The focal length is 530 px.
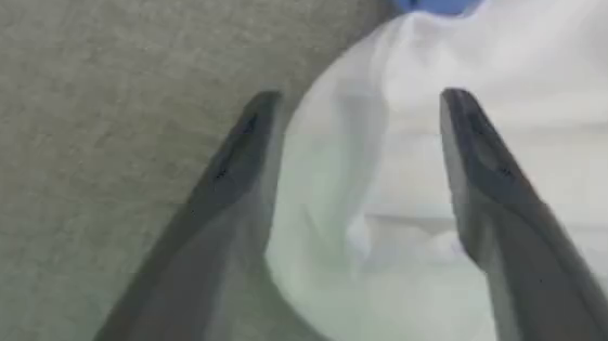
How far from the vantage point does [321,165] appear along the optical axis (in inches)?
4.51

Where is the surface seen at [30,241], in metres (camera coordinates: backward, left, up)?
(-0.123, 0.059, -0.015)

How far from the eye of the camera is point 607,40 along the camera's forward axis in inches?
5.24

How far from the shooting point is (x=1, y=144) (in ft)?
0.39

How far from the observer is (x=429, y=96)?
125 mm

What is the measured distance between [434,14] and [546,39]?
0.03 metres

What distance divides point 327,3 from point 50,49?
64 millimetres

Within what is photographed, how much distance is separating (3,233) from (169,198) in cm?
3.5

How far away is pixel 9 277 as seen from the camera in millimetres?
123

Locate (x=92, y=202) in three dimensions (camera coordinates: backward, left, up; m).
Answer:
(-0.123, 0.046, -0.007)

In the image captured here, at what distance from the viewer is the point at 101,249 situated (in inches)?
4.92

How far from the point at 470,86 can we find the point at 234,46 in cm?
5.9

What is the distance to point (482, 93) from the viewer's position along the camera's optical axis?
12.9cm

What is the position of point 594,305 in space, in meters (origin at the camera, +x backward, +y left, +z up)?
(-0.066, -0.036, -0.017)

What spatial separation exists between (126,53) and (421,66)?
6.9 cm

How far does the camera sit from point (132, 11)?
0.390 feet

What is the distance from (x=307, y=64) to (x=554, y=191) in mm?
71

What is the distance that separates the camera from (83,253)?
12.5 centimetres
